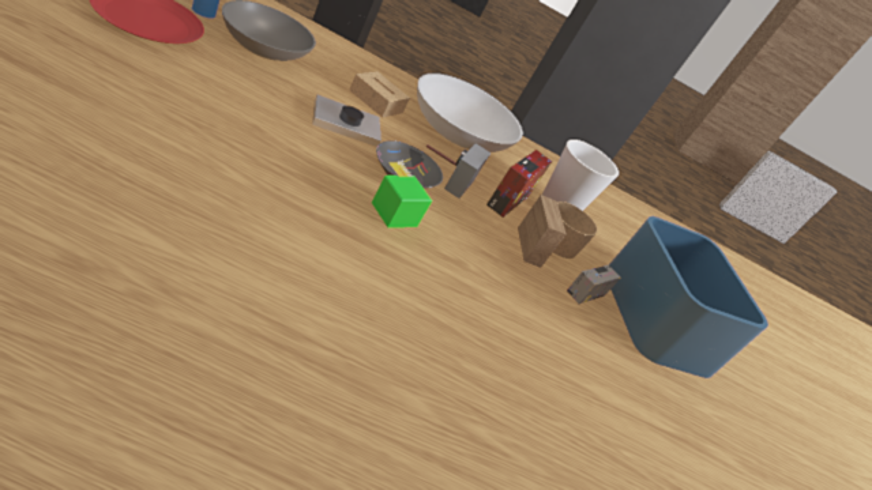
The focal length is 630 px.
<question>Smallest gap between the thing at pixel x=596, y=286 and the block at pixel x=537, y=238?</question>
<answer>roughly 1.6 inches</answer>
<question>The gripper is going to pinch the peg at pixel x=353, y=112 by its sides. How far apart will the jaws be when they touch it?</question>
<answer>roughly 1.2 inches</answer>
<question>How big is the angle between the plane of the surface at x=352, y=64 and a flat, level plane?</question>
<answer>roughly 0 deg</answer>
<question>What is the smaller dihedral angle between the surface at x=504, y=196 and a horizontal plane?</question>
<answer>roughly 90 deg</answer>
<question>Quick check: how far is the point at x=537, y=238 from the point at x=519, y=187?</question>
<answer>roughly 3.2 inches</answer>
